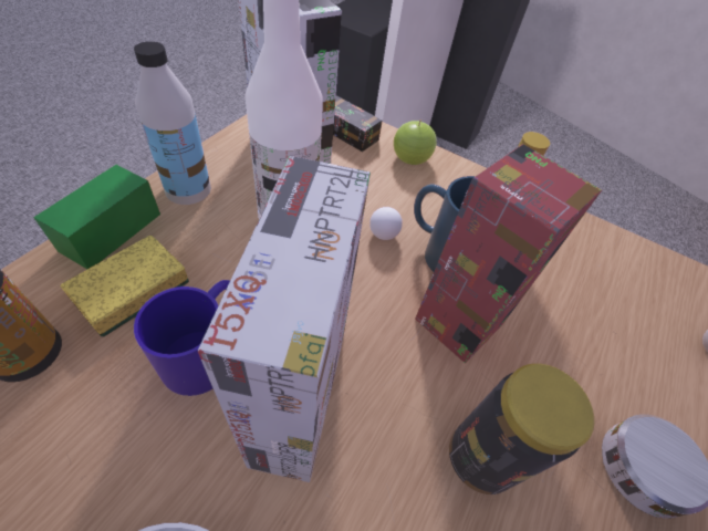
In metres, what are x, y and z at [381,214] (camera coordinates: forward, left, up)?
(0.535, -0.035, 0.066)

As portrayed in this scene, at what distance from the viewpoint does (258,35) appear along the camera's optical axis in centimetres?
50.4

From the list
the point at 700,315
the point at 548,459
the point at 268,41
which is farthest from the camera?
the point at 700,315

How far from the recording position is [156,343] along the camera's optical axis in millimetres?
406

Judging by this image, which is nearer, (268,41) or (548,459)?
(548,459)

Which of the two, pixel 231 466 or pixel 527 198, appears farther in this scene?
pixel 231 466

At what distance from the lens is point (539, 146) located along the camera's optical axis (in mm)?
453

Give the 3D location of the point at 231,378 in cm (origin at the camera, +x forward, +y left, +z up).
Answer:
(21.5, 6.3, -5.8)

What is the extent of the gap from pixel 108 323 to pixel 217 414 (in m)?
0.150

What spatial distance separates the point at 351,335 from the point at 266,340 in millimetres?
272

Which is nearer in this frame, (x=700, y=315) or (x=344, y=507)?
(x=344, y=507)

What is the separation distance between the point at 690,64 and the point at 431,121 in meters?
1.233

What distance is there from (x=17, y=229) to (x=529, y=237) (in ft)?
6.540

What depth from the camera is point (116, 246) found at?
507 mm

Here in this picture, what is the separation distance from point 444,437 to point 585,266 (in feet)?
1.063

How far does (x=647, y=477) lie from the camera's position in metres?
0.371

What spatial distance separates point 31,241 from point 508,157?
1887mm

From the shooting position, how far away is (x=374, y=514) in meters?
0.363

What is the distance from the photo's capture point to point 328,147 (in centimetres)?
56.9

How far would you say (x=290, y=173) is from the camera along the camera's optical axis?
0.917 feet

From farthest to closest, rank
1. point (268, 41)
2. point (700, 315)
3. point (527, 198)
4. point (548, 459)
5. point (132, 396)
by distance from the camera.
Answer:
point (700, 315)
point (132, 396)
point (268, 41)
point (527, 198)
point (548, 459)

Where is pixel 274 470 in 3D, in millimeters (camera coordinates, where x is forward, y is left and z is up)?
(362, 68, -177)

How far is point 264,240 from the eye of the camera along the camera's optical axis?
0.241m
